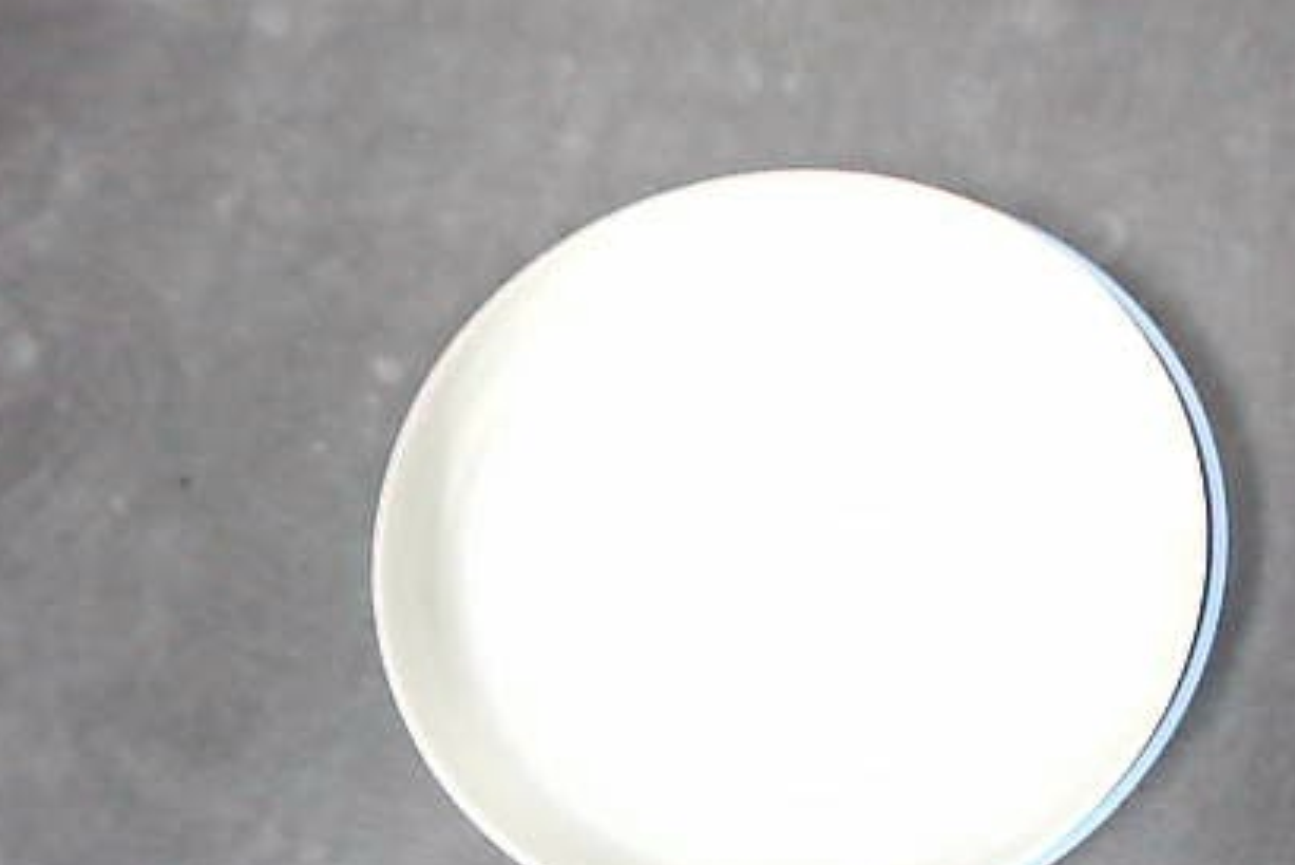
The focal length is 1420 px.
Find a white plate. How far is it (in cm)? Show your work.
Location: (789, 552)
Edge pixels: (372, 556), (1226, 556)
Span in pixels = 1226 - 372 = 854 px
True span ~ 22.3 cm
Distance = focal length * true span / span in pixels = 1420 * 22.3 / 854 = 37.1 cm
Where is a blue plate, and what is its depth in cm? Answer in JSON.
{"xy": [1214, 559], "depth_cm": 33.7}
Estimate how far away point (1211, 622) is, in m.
0.333
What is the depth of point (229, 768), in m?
0.389
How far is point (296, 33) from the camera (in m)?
0.475
